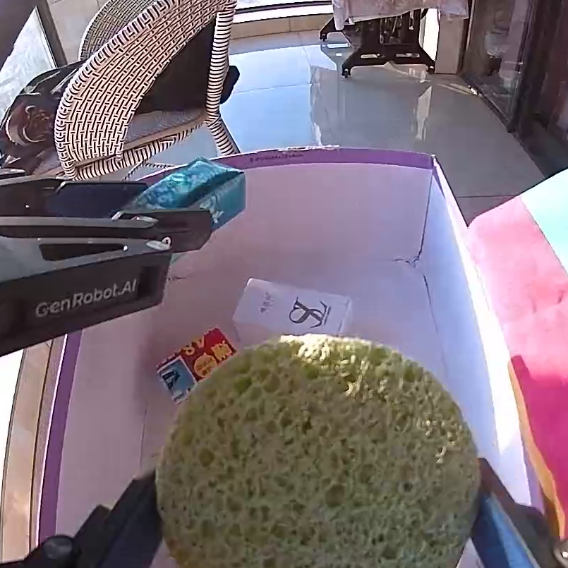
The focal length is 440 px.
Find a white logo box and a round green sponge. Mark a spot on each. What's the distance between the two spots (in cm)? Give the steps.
White logo box: at (294, 310), depth: about 32.0 cm
Round green sponge: at (315, 482), depth: about 9.5 cm
Difference in the image plane: about 5.8 cm
Depth difference = 32.0 - 9.5 = 22.5 cm
Distance = sqrt(difference in the image plane^2 + depth difference^2) = sqrt(5.8^2 + 22.5^2) = 23.2 cm
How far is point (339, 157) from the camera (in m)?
0.302
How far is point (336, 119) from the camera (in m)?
1.347
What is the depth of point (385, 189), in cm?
32.0
